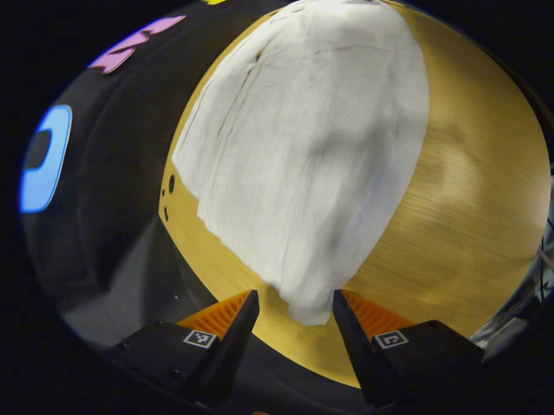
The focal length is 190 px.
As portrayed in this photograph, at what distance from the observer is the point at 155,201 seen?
1.620ft

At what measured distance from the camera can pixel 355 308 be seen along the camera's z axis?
0.096 m

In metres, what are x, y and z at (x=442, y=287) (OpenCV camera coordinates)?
(0.116, 0.065, 0.078)

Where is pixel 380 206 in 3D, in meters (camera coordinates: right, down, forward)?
(0.074, -0.002, 0.117)

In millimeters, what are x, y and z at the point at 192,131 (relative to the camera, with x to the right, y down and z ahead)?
(-194, -193, 352)

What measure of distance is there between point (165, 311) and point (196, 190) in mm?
442

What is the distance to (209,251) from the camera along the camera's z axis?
0.292 metres

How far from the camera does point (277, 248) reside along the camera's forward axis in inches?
7.23

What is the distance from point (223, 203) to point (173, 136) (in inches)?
15.61

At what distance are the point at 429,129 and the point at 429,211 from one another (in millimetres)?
68

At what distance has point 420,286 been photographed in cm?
9.1

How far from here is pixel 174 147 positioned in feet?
1.443

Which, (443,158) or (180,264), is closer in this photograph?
(443,158)

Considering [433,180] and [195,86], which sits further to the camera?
[195,86]

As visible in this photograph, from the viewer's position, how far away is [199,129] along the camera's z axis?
327 millimetres

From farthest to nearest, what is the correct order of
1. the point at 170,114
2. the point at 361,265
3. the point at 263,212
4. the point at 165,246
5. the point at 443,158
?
the point at 165,246
the point at 170,114
the point at 263,212
the point at 361,265
the point at 443,158

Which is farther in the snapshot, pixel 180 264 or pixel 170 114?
pixel 180 264

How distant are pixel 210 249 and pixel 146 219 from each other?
1.141 ft

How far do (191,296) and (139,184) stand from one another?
1.372ft

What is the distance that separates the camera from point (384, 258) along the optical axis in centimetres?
11.4

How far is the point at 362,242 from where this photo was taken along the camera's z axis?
4.97 inches

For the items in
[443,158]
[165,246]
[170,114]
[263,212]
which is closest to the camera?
[443,158]

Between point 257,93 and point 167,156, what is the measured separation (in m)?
0.402
